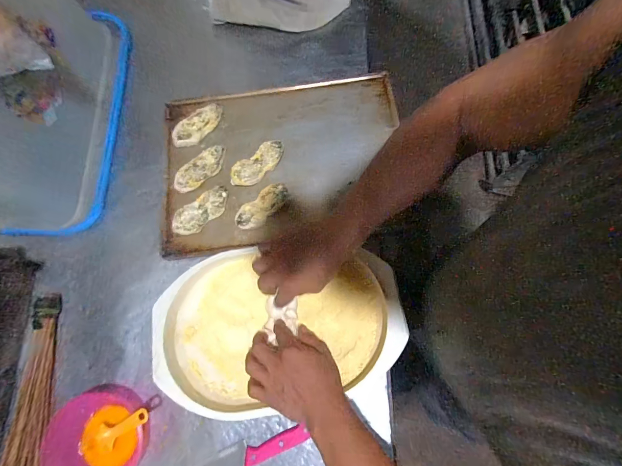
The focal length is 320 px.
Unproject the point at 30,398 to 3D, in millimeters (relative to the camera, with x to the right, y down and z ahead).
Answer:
(-442, 262, 499)

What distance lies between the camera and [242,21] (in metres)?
0.682

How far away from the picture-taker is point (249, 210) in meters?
0.550

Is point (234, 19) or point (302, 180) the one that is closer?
point (302, 180)

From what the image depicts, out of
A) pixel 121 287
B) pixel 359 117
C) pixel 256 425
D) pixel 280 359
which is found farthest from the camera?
pixel 359 117

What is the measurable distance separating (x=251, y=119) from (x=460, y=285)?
488 mm

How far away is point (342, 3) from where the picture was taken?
68.6 cm

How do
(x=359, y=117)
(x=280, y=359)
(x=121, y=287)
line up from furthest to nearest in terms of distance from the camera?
(x=359, y=117), (x=121, y=287), (x=280, y=359)

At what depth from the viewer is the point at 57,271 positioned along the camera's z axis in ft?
1.866

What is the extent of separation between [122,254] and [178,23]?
20.58 inches

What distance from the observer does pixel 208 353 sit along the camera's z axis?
510 millimetres

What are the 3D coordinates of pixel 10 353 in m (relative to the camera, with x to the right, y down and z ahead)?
(-0.487, 0.196, 0.512)

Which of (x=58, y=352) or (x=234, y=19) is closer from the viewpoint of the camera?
(x=58, y=352)

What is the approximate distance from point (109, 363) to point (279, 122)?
20.80 inches

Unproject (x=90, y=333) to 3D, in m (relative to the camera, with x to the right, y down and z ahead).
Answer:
(-0.377, 0.172, 0.540)

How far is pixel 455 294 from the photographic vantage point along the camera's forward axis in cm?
41.7

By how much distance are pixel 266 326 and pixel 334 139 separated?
37.7cm

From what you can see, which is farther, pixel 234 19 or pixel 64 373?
pixel 234 19

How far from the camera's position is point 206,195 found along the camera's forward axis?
1.849 ft

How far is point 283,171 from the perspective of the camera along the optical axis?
0.619 meters

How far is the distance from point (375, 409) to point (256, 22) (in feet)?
2.556

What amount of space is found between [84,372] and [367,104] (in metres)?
0.689

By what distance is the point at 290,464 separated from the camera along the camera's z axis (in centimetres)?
47.3
